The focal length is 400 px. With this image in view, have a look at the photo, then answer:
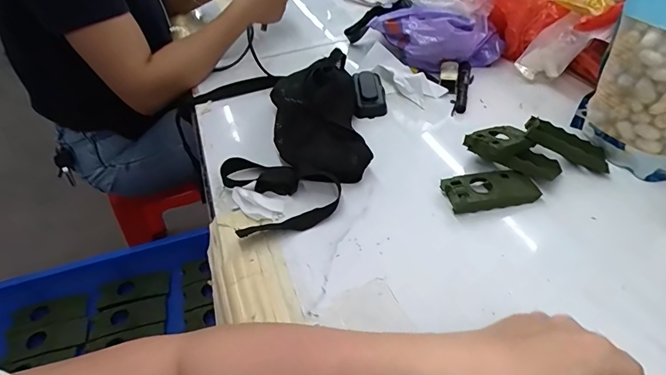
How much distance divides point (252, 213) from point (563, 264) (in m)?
0.334

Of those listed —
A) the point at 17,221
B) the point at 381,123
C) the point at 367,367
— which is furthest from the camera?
the point at 17,221

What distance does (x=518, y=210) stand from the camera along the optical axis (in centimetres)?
44.4

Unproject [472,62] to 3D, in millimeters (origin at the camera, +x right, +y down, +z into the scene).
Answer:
(240, -215, 683)

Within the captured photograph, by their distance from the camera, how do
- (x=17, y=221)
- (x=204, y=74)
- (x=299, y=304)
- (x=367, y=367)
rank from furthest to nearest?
(x=17, y=221) > (x=204, y=74) > (x=299, y=304) > (x=367, y=367)

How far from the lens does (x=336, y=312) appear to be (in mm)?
381

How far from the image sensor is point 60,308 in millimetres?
641

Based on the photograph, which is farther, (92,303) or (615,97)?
(92,303)

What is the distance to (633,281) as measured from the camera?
37.7 cm

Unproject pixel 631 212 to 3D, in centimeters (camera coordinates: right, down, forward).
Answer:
(32.9, 2.8, 43.6)

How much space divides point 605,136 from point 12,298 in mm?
854

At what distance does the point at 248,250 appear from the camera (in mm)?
428

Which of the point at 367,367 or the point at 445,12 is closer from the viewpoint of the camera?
the point at 367,367

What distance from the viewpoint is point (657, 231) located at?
1.359 feet

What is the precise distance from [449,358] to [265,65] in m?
0.641

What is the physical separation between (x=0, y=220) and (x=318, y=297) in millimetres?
1475

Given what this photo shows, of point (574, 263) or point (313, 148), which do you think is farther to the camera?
point (313, 148)

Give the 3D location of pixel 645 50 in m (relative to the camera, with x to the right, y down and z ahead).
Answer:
(0.341, -0.149, 0.426)

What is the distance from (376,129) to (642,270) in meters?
0.353

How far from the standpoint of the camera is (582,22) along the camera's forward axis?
53.5cm

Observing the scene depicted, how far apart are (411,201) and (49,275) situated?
550 mm

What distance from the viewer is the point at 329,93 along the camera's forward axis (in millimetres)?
517

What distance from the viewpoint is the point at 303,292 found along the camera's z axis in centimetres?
39.4
